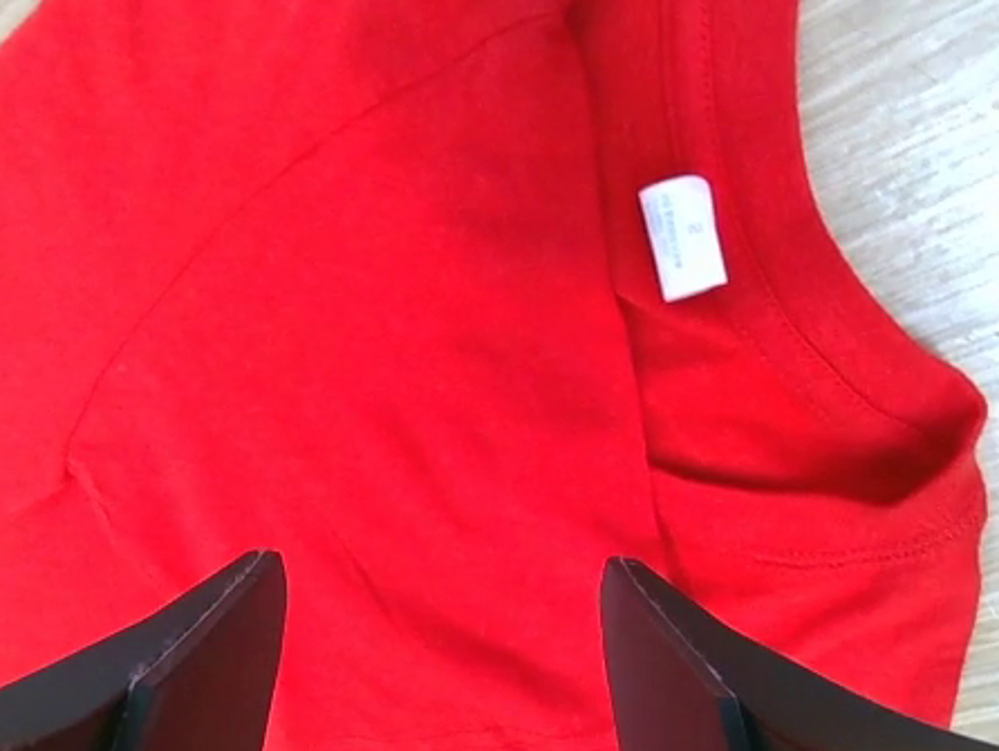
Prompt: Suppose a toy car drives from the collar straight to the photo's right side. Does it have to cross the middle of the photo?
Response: No.

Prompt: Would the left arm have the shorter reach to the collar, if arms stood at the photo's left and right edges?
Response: No.

